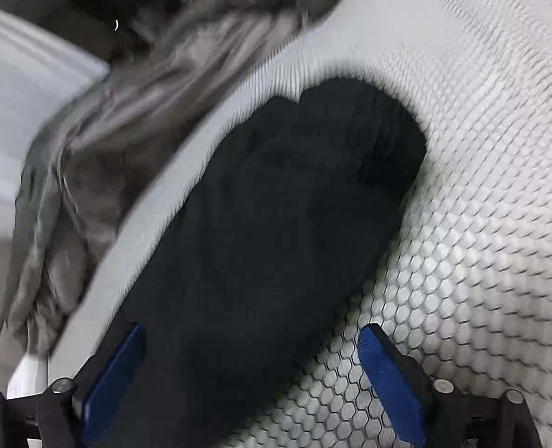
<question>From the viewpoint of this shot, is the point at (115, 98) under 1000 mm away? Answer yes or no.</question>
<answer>yes</answer>
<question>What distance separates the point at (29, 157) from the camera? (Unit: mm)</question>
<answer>542 mm</answer>
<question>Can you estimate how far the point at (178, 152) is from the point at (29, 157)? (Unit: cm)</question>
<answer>44.7 cm</answer>
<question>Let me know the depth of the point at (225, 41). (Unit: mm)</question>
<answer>504 mm</answer>
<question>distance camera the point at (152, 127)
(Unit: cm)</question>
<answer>52.2 cm</answer>
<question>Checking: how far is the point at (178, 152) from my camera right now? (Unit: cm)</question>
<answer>61.7 cm</answer>
